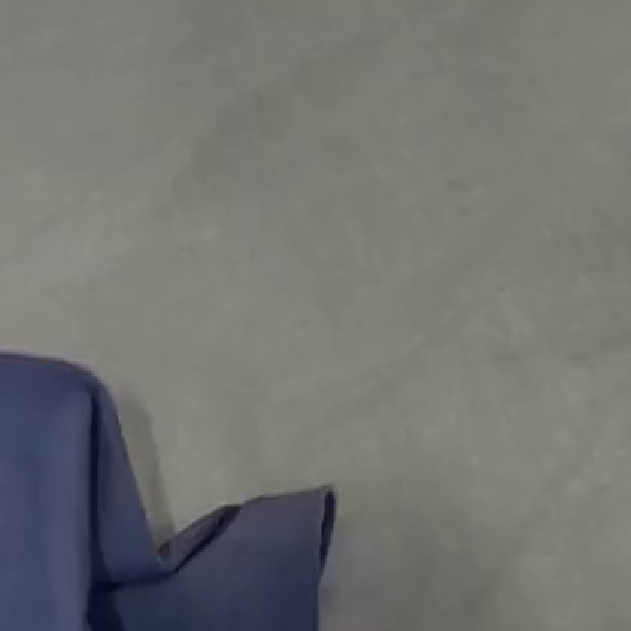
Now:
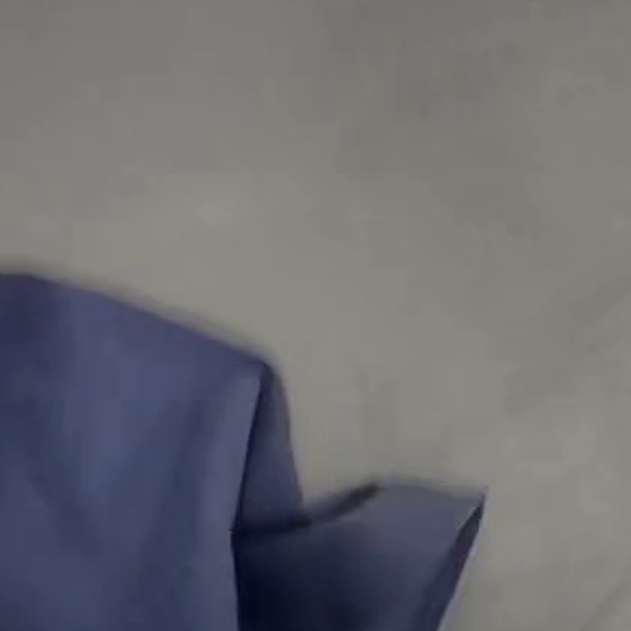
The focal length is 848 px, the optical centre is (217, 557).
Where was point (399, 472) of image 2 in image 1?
[256, 492]
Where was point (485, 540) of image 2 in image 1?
[343, 546]
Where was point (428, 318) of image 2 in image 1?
[281, 329]
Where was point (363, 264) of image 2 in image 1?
[213, 289]
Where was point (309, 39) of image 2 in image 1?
[155, 73]
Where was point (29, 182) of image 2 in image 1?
out of view
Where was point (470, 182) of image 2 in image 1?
[318, 183]
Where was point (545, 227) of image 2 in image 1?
[397, 212]
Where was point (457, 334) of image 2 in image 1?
[311, 340]
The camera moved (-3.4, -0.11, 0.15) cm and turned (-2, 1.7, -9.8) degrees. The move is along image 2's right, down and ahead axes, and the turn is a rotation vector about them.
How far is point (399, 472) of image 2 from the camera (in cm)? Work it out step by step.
In image 1: (256, 492)
Lens distortion: small
Without the rotation = (256, 492) rotated by (2, -1.7, 9.8) degrees = (244, 468)
Disparity in x = 244 - 399 = -155 px
Pixels from centre = 244 - 217 = 27 px
Depth = (focal length * move right - pixels from centre * move ahead) / disparity = (848 * (-3.4) - 27 * 0.15) / (-155) = (-2883.2 - 4.05) / (-155) = -2887.25 / (-155) = 18.6 cm
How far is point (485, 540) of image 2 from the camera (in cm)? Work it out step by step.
In image 1: (343, 546)
Lens distortion: too large to triangulate
Depth ≈ 17.8 cm
